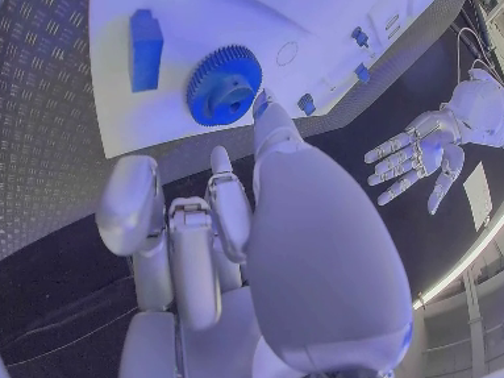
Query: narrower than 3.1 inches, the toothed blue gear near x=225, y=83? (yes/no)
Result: yes
